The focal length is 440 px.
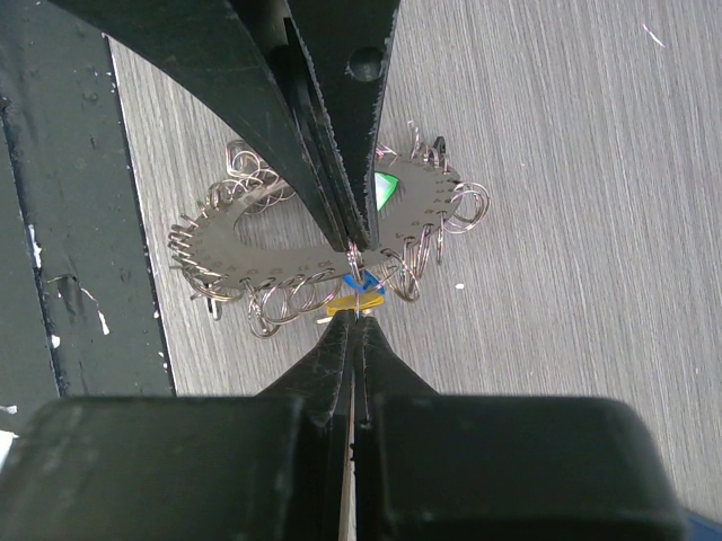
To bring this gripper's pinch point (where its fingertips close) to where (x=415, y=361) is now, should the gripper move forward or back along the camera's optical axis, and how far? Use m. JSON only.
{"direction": "forward", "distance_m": 0.142}

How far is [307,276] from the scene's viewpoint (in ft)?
0.55

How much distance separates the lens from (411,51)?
28.8 centimetres

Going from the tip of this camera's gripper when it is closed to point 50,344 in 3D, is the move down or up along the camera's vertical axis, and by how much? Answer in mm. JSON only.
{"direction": "down", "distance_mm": 25}

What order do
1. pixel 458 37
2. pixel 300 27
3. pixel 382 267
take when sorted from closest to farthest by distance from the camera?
1. pixel 300 27
2. pixel 382 267
3. pixel 458 37

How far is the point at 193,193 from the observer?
0.26 meters

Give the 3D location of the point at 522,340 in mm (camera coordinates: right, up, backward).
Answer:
(111, -49, -305)

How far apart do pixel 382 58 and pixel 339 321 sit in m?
0.07

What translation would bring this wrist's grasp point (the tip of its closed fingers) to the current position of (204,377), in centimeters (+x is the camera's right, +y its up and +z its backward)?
(-9.3, -4.7, -11.8)

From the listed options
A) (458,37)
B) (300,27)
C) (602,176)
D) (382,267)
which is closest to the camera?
(300,27)

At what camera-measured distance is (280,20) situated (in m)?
0.08

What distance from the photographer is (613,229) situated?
317mm

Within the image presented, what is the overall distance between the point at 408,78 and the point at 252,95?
22.5 cm

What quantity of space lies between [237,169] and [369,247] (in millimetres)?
152

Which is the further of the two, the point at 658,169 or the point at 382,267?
the point at 658,169

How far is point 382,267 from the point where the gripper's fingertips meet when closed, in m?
0.03

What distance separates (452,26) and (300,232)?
172 mm

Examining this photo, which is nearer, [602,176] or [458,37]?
[458,37]

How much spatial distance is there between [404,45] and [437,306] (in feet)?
0.56

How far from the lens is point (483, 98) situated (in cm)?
29.7

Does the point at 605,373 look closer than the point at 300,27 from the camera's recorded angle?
No

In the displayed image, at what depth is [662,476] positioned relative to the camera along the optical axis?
3.1 centimetres

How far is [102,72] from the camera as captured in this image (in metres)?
0.25

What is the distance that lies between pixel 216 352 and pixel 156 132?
0.14 meters

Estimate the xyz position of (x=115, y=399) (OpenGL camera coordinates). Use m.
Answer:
(-0.019, -0.010, -0.034)

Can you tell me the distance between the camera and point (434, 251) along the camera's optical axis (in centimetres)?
29.2

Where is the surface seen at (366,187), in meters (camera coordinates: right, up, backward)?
(0.001, 0.023, -0.123)
